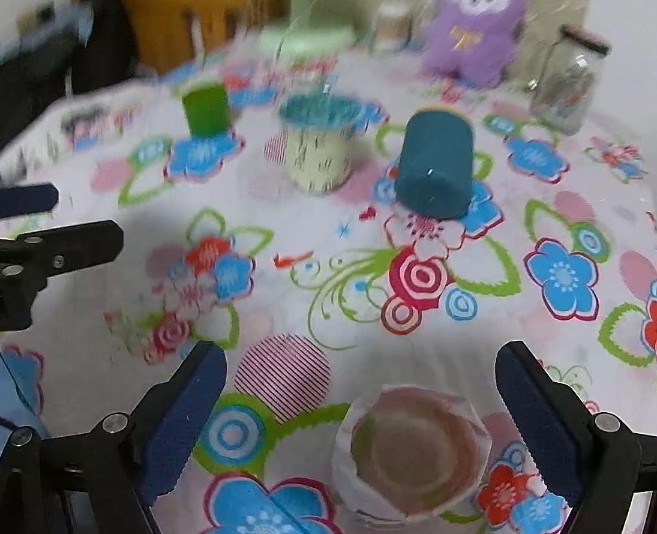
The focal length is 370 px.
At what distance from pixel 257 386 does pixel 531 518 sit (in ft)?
0.635

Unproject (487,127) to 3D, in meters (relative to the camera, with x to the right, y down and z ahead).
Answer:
(0.193, -0.170, 0.399)

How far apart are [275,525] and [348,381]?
102 millimetres

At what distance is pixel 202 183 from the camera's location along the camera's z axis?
0.334 metres

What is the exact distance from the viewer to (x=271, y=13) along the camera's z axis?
0.621 metres

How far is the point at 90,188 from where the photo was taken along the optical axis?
1.106 ft

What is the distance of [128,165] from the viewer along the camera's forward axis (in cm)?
35.7

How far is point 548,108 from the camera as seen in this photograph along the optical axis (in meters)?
0.398

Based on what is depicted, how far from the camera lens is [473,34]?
41.1cm

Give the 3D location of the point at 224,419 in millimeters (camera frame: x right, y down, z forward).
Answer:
(-65, 94, 209)

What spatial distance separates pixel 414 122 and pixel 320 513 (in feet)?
1.053

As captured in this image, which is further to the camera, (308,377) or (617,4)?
(617,4)

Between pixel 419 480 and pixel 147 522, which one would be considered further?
pixel 419 480

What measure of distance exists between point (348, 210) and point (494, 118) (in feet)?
0.860

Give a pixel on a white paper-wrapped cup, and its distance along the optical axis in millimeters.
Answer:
[411, 458], 135 millimeters

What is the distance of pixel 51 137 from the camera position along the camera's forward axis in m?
0.503

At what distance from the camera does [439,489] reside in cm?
12.4

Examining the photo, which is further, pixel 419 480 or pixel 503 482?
pixel 503 482
